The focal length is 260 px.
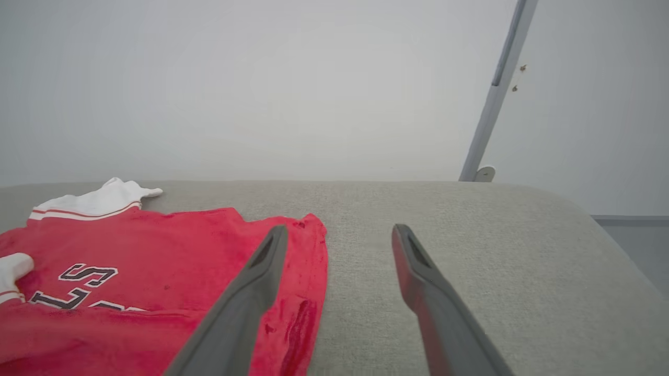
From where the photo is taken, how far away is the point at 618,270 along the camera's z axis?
279 millimetres

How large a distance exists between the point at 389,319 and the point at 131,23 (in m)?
0.573

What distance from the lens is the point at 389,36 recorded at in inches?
17.02

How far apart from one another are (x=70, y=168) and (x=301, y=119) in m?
0.549

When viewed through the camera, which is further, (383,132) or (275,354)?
(383,132)

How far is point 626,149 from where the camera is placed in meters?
0.609

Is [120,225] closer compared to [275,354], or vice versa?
[275,354]

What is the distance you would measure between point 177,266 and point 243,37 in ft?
1.210

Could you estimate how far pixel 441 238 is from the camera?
12.30 inches

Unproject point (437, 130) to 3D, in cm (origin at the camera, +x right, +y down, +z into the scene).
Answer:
(21.4, -11.4, 53.5)

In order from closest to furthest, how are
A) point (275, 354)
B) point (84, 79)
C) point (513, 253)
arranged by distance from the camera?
point (275, 354) → point (513, 253) → point (84, 79)

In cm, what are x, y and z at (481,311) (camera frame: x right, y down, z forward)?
(13.8, 11.9, 24.0)

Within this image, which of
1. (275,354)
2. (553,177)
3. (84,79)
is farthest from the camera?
(553,177)

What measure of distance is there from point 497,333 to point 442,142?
1.329 feet

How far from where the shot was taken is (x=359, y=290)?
25.7 centimetres

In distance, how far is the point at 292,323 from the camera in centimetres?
22.7

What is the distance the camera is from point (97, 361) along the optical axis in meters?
0.194

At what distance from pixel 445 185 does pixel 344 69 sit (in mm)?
267

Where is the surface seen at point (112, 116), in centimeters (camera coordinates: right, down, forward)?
(-44.4, -13.8, 50.3)

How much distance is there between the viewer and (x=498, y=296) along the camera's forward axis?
0.253 metres

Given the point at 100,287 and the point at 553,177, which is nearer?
the point at 100,287

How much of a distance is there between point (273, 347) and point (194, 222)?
19.5 cm

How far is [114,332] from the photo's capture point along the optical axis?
0.690 ft
